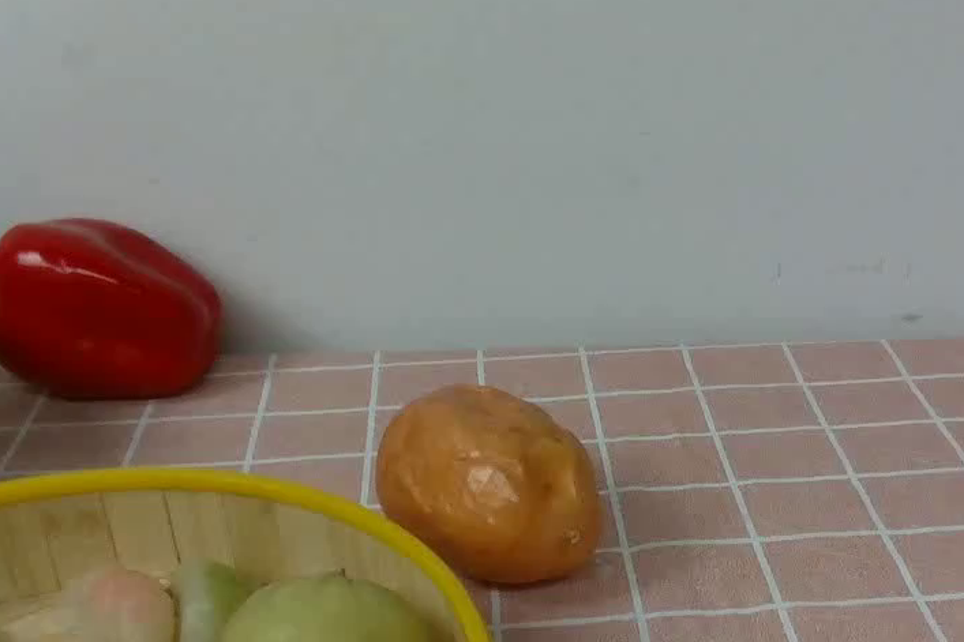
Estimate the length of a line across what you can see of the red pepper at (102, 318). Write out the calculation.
Actual size ~ 7.5 cm
Edge pixels: (102, 221), (102, 398)
Size in pixels = 398 - 221 = 177 px
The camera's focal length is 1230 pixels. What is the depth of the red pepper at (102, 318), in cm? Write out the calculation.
Distance from the camera = focal length * actual size / size in pixels = 1230 * 7.5 / 177 = 52.1 cm
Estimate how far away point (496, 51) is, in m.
0.52
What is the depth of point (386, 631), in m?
0.32
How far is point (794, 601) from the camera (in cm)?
41.8
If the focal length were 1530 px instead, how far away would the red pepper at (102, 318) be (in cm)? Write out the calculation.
Distance from the camera = focal length * actual size / size in pixels = 1530 * 7.5 / 177 = 64.8 cm
